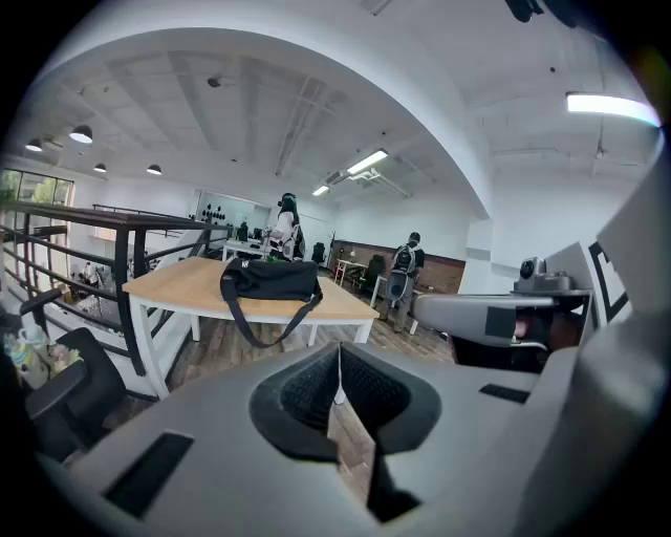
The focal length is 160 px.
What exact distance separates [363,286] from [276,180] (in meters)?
5.34

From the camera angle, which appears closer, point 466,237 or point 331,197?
point 466,237

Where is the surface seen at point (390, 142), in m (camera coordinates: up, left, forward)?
(2.487, -1.089, 2.581)

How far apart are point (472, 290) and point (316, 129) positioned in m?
4.38

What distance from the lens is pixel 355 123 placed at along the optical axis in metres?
2.39

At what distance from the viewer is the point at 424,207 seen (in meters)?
3.19

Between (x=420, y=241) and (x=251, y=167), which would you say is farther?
(x=251, y=167)

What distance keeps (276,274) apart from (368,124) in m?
3.26

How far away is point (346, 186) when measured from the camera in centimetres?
505.6

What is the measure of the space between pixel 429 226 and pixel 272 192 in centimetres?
580.7

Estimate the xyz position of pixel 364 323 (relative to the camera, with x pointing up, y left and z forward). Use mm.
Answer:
(-311, -154, 822)

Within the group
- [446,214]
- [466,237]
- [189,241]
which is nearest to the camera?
[466,237]

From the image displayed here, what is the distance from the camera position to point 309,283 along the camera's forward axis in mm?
788

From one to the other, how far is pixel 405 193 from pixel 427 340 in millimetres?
3182

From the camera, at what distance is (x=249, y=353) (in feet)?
3.81

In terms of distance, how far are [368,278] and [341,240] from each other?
8.043ft

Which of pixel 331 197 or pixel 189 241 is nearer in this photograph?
pixel 189 241

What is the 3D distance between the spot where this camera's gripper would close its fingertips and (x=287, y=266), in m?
0.69

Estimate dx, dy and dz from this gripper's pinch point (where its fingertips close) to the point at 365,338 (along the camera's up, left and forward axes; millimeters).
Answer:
(-359, -161, 742)

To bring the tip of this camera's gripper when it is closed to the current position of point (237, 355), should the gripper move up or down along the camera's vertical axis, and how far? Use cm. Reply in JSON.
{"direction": "down", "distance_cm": 69.3}

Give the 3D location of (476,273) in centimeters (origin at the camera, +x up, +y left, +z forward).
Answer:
(-10.9, -225.9, 204.7)

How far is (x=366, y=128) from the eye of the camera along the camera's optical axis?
2.44 metres

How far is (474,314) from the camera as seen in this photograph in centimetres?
7.9

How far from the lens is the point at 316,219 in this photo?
21.389ft

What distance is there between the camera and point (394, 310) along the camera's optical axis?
3351mm

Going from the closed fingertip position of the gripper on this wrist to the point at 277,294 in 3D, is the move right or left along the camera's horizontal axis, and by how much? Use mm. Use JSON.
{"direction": "left", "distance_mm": 274}

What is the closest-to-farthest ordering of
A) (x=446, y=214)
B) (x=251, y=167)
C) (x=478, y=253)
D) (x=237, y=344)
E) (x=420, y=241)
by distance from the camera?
(x=237, y=344) < (x=478, y=253) < (x=446, y=214) < (x=420, y=241) < (x=251, y=167)
